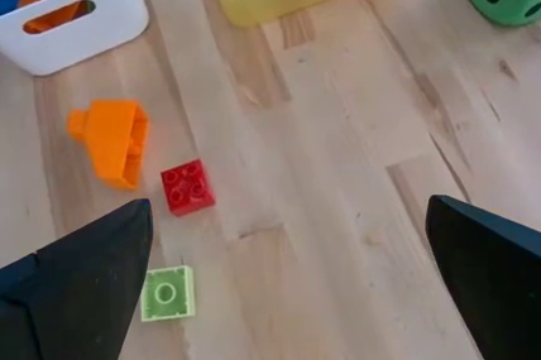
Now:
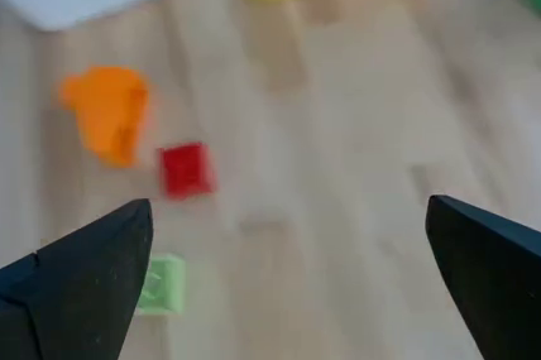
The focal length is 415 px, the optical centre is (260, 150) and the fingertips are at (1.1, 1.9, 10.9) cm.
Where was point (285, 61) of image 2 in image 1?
[267, 80]
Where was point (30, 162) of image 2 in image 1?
[43, 191]
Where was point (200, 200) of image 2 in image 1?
[202, 213]
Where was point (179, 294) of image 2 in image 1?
[191, 299]
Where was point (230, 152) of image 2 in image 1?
[226, 167]
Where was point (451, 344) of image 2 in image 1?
[444, 340]
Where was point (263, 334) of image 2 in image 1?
[270, 329]
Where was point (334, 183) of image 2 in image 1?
[321, 188]
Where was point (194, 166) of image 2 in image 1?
[194, 183]
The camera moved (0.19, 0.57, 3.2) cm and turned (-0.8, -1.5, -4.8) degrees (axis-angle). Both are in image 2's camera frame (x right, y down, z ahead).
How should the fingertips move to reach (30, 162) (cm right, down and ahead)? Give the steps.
In image 1: (43, 191)
Lens distortion: small
Without the rotation = (43, 191) rotated by (0.8, 1.5, 4.8) degrees = (54, 167)
Disparity in x = 54 - 30 = 24 px
Pixels from centre = 54 - 260 = -206 px
Depth = (focal length × move right - pixels from centre × move ahead) / disparity = (415 × 0.19 - (-206) × 3.2) / 24 = (78.85 - (-659.2)) / 24 = 738.05 / 24 = 30.8 cm
Right of the camera = (x - centre x) × depth / focal length = (30 - 260) × 30.8 / 415 = -17.1 cm
Down from the camera = (y - centre y) × depth / focal length = (162 - 150) × 30.8 / 415 = 0.9 cm
From the fingertips = (right, down, depth) - fingertips = (-17.1, 0.9, 30.8) - (1.1, 1.9, 10.9) = (-18.2, -1.0, 19.9) cm
Between the fingers? no
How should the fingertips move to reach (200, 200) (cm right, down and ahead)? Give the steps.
In image 1: (202, 213)
Lens distortion: small
Without the rotation = (202, 213) rotated by (0.8, 1.5, 4.8) degrees = (208, 202)
Disparity in x = 208 - 200 = 8 px, too small to triangulate
Depth by eye ≈ 28.0 cm
Right of the camera = (x - centre x) × depth / focal length = (200 - 260) × 28.0 / 415 = -4.0 cm
Down from the camera = (y - centre y) × depth / focal length = (200 - 150) × 28.0 / 415 = 3.4 cm
From the fingertips = (right, down, depth) - fingertips = (-4.0, 3.4, 28.0) - (1.1, 1.9, 10.9) = (-5.1, 1.5, 17.1) cm
Between the fingers? no
